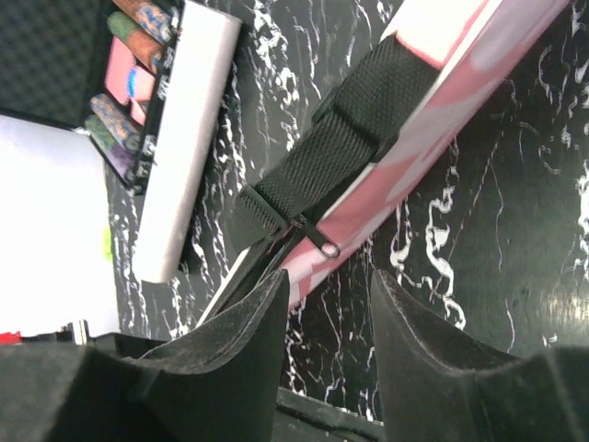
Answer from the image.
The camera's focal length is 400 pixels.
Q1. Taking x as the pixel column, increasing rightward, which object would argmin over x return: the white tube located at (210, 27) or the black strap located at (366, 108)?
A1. the white tube

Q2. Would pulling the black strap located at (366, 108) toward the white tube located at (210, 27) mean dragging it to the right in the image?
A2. no

